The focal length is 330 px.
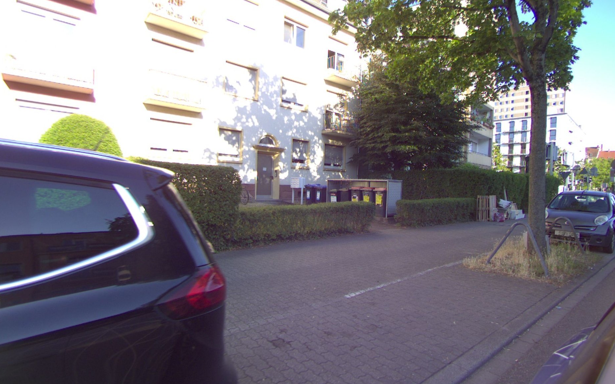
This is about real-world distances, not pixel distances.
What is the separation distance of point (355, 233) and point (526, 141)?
88118 millimetres

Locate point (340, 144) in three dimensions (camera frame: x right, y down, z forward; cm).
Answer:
(198, -274, 1971)

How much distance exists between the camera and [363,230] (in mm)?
9946

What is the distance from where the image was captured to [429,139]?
1638cm

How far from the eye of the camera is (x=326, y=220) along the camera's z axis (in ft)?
29.7

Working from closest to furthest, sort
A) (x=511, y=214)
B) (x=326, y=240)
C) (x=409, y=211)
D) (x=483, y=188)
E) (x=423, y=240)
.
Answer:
(x=326, y=240) → (x=423, y=240) → (x=409, y=211) → (x=483, y=188) → (x=511, y=214)

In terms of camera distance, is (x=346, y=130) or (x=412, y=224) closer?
(x=412, y=224)

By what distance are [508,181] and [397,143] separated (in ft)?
19.3

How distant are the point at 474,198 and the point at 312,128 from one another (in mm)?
8636

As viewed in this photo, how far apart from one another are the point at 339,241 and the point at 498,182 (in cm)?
1171

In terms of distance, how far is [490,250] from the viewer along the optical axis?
7700 millimetres

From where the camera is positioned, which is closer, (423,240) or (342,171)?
(423,240)

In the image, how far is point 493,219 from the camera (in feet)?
50.0

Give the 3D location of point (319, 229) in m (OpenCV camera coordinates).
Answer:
(0.32, 0.97, 8.87)

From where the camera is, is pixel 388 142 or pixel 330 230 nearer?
pixel 330 230

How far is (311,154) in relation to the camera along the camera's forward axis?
59.4 feet

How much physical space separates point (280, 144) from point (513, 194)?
1253 centimetres

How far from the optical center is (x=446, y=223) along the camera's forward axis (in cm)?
1253

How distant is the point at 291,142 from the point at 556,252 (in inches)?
492

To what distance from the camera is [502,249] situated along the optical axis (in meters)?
7.14

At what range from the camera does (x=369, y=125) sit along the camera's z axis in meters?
18.4

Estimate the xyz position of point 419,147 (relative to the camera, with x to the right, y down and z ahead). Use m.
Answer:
(6.00, -2.29, 17.64)

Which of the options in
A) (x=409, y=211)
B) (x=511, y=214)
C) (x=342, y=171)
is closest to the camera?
(x=409, y=211)
